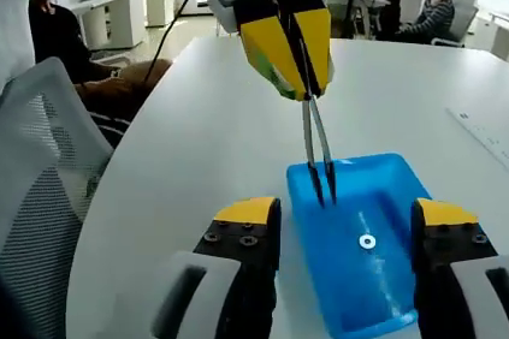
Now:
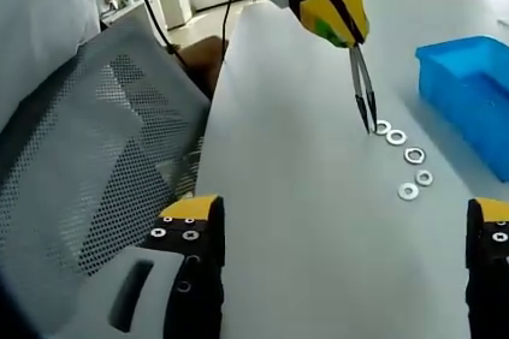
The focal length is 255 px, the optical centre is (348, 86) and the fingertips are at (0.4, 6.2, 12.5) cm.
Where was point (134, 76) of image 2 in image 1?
[48, 114]
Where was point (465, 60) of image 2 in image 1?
[363, 179]
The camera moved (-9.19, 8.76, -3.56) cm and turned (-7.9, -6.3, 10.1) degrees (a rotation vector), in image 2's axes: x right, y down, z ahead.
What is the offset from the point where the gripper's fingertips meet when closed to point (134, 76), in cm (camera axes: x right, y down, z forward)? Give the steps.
Match in image 1: (48, 114)
Lens distortion: too large to triangulate
Depth ≈ 20.8 cm
Right of the camera ≈ -23.7 cm
Down from the camera ≈ -1.1 cm
From the fingertips = (right, down, depth) - fingertips = (-23.7, -1.1, 20.8) - (0.4, 6.2, 12.5) = (-24.1, -7.3, 8.3) cm
Would the fingertips close on that exact spot? no
